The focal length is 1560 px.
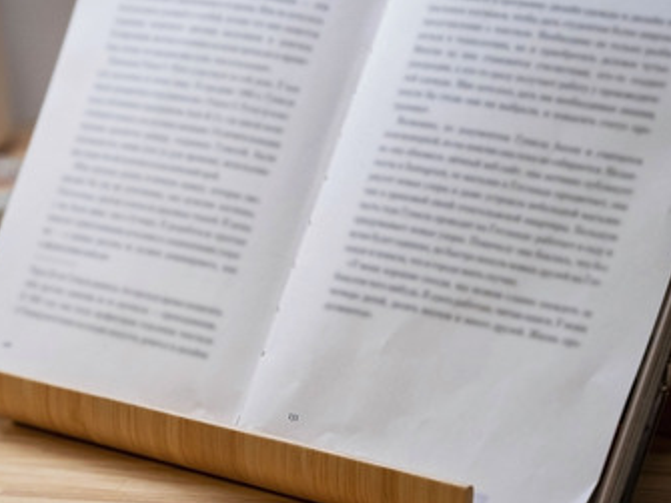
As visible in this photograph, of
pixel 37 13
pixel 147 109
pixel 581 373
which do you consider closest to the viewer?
pixel 581 373

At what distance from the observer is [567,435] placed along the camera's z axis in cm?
69

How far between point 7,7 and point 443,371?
2.76ft

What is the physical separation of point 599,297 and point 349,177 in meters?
0.14

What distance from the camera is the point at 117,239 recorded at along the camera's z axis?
2.74 feet

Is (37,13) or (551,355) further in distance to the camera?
(37,13)

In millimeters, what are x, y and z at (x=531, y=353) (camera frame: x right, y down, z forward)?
(88, 46, 704)

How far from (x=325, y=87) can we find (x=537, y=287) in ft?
0.53

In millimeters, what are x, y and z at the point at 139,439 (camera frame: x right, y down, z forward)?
(-101, 97, 801)

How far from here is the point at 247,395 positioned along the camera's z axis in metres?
0.77

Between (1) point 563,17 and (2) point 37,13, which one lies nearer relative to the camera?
(1) point 563,17

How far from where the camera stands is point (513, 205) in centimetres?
72

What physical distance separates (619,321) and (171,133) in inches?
10.8

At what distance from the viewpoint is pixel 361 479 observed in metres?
0.72

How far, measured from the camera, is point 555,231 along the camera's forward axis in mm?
708

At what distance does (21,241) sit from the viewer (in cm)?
86

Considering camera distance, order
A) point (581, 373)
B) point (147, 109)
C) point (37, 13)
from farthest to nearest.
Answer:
1. point (37, 13)
2. point (147, 109)
3. point (581, 373)

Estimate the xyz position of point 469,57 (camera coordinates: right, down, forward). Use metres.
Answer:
(0.06, -0.09, 0.74)

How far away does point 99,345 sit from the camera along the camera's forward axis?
2.70ft

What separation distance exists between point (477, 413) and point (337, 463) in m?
0.07

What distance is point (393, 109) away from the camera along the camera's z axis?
0.76 metres

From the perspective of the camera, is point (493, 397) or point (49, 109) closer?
point (493, 397)

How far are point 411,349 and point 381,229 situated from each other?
61 millimetres
